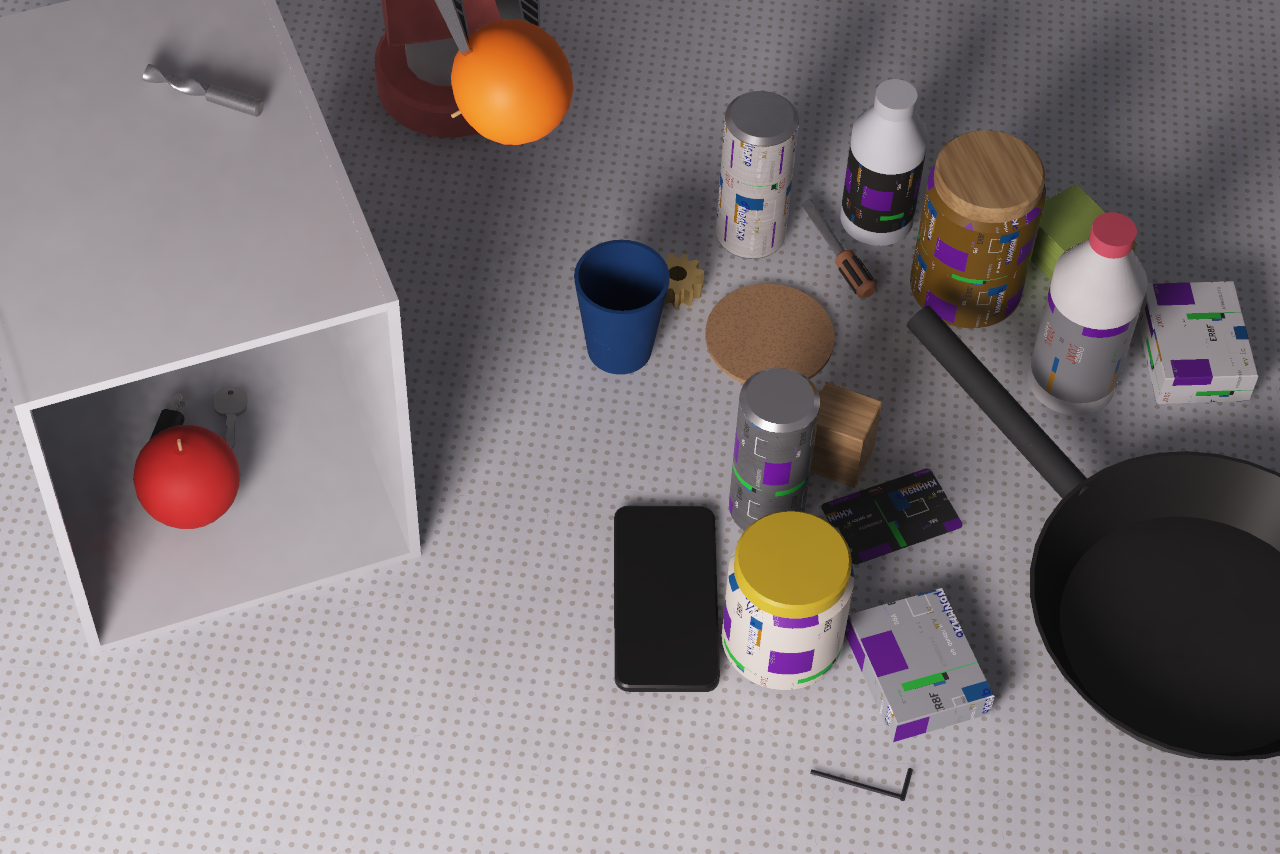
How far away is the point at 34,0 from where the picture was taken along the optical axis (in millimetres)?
1978

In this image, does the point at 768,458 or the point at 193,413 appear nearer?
the point at 768,458

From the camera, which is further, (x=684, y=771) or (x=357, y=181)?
(x=357, y=181)

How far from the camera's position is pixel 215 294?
1.449m

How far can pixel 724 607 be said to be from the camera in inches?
63.47

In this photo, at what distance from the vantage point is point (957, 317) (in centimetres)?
179.1

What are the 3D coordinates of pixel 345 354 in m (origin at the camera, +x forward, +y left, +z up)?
(1.702, 0.205, 0.050)

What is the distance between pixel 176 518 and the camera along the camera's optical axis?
5.383ft

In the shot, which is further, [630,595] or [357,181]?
[357,181]

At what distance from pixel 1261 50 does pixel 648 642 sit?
755 millimetres

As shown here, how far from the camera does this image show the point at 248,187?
1498 mm

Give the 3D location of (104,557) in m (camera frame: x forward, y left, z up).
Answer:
(1.663, 0.364, -0.089)

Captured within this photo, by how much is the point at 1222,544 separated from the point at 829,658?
0.990 feet

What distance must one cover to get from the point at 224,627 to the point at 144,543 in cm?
8.6

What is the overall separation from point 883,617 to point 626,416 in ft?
0.821

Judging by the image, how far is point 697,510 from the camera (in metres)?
1.697

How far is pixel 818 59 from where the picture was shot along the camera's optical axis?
1963mm

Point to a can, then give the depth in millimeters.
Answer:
[756, 174], 1757 millimeters
